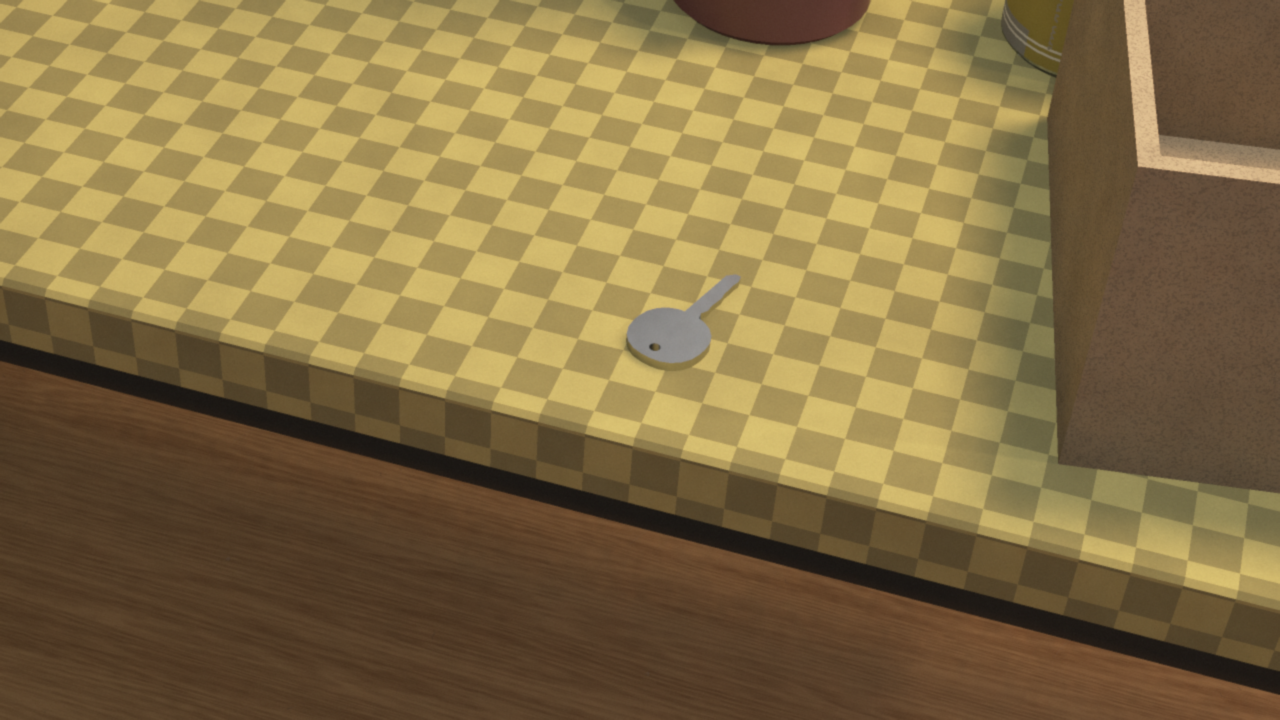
Compute the depth of the key near (677,331) in camera coordinates.
71.8 centimeters
At what distance from the camera does the spot at (519,551) appear?
172.5 centimeters
Please report the distance between the lens and the spot at (188,503).
174.3 centimeters
depth of the spot at (996,679)
165.4 centimeters
Let me know the depth of the spot at (1238,112).
81.5 centimeters
